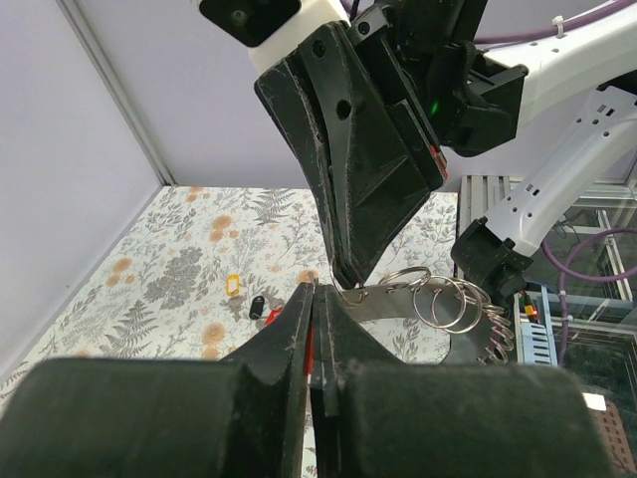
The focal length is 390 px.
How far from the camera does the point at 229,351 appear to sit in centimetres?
60.7

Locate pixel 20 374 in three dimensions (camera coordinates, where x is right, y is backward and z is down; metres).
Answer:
(-0.512, -0.652, 0.223)

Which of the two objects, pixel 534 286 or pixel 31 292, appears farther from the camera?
pixel 31 292

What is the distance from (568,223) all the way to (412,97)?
24.28 inches

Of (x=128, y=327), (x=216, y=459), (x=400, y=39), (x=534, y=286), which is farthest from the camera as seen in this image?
(x=128, y=327)

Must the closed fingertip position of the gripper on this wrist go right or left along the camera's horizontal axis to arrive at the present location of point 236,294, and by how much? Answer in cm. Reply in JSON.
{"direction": "left", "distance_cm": 14.6}

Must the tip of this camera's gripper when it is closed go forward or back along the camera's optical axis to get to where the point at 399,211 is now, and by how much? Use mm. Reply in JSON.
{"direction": "forward", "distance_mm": 50}

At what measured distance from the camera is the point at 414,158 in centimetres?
20.4

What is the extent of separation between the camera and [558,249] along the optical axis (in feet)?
2.122

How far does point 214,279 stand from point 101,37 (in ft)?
1.803

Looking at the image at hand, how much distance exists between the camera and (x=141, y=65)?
801 mm

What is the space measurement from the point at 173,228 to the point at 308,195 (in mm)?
305

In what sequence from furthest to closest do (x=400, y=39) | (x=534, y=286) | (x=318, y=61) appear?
1. (x=534, y=286)
2. (x=400, y=39)
3. (x=318, y=61)

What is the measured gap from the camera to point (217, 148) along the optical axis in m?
0.914

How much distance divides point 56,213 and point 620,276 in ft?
3.168

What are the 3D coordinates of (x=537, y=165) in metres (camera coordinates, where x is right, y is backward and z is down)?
(0.261, -0.462, -0.094)

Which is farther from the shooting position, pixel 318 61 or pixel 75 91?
pixel 75 91

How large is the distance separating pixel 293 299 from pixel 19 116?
795 millimetres

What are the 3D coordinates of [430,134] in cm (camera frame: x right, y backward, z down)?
(5.9, -20.7, -5.9)

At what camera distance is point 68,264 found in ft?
2.553

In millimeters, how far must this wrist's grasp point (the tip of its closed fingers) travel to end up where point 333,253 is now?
23

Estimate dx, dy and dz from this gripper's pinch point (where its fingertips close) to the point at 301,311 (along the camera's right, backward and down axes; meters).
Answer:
(-0.002, 0.040, 0.000)

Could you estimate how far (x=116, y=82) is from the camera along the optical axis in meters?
0.836

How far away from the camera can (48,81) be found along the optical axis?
715 millimetres

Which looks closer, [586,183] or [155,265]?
[586,183]

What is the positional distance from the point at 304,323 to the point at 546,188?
0.437 metres

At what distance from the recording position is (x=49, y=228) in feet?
2.419
